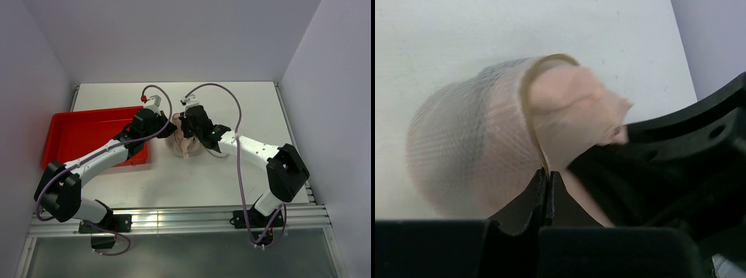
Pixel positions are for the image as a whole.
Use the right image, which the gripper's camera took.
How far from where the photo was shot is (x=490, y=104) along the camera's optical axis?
0.145 metres

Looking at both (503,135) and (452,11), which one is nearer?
(503,135)

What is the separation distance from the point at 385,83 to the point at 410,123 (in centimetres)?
4.5

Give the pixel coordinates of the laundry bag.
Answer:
(462, 156)

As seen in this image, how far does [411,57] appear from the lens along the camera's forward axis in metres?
0.271

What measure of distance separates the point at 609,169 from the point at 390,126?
0.223 metres

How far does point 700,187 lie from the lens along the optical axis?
0.352ft

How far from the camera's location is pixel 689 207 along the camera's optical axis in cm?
11.4

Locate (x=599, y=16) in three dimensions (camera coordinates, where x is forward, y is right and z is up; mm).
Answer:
(454, 69, 217)

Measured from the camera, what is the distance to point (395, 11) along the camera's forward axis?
269 mm

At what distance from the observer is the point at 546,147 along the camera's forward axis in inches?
5.73

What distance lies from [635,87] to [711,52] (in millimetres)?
273

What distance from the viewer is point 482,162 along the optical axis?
0.161 m

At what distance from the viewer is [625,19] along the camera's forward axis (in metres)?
0.497

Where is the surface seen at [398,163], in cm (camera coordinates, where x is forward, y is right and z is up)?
(24.9, -15.9, -2.5)

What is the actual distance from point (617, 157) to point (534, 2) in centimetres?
32.5

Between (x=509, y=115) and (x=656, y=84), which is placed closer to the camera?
(x=509, y=115)
